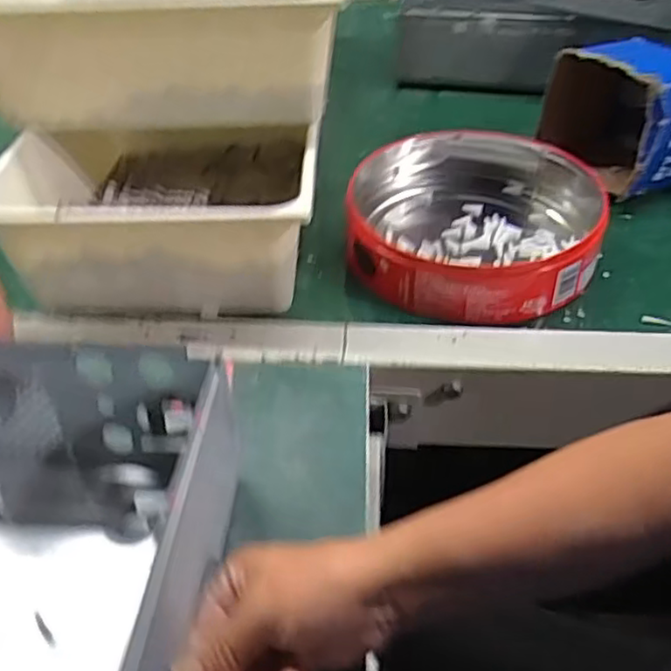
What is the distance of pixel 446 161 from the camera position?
2.612 ft

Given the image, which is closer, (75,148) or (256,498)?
(256,498)

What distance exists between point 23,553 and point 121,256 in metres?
0.254

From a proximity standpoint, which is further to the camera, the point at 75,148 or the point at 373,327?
the point at 75,148

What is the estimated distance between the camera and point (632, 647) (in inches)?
21.24

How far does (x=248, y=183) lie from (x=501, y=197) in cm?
28.8

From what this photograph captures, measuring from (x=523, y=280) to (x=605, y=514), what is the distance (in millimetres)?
260

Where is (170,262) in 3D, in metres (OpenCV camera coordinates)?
(-0.139, -0.062, 0.574)

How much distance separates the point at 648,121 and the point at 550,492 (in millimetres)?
478

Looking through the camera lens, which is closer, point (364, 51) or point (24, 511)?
point (24, 511)

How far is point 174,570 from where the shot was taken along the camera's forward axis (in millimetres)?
326

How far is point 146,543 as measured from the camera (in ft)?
1.385

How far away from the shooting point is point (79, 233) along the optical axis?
1.778ft

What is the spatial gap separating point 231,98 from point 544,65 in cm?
48.4

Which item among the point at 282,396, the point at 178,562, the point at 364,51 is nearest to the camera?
the point at 178,562

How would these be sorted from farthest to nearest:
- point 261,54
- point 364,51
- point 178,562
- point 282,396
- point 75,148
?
point 364,51, point 75,148, point 261,54, point 282,396, point 178,562

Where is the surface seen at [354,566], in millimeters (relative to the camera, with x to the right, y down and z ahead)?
(9, 112, 328)

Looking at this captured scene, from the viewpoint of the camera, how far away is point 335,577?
12.79 inches

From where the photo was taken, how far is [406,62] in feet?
3.080

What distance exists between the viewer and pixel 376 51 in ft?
3.507

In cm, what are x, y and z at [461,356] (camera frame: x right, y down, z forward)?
(10.3, 1.7, 55.2)

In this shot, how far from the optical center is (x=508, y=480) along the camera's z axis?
0.366 meters

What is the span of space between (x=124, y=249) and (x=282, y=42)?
22.2cm
